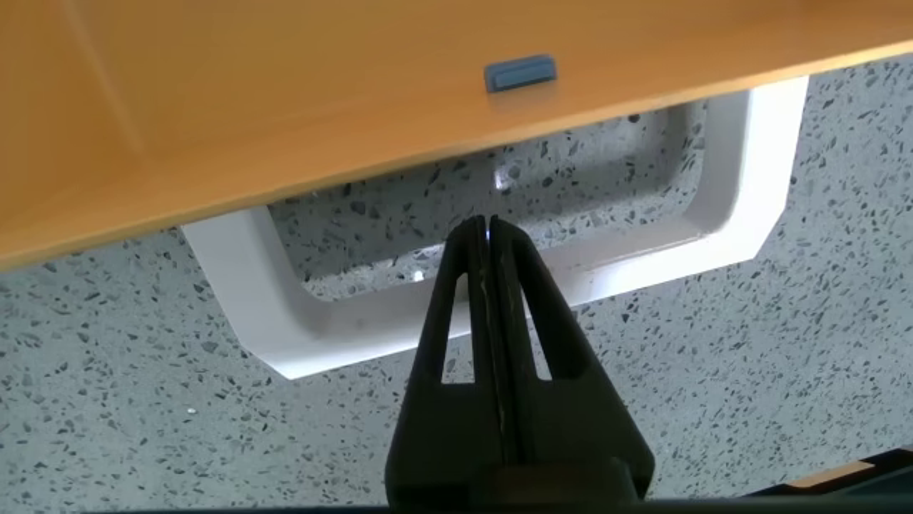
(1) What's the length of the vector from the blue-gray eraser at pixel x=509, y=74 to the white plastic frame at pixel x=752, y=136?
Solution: about 6.1 cm
